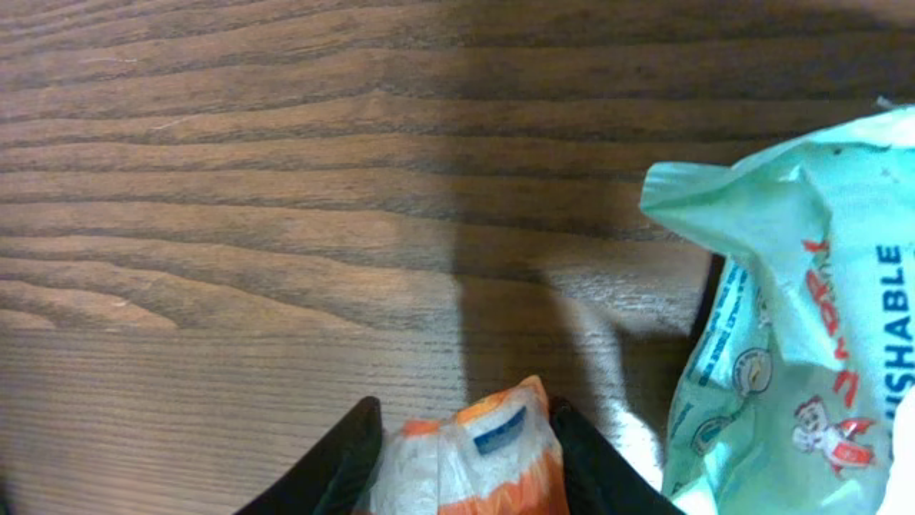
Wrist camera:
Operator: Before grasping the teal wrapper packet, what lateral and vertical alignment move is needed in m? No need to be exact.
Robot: 0.07 meters right, then 0.01 meters up.
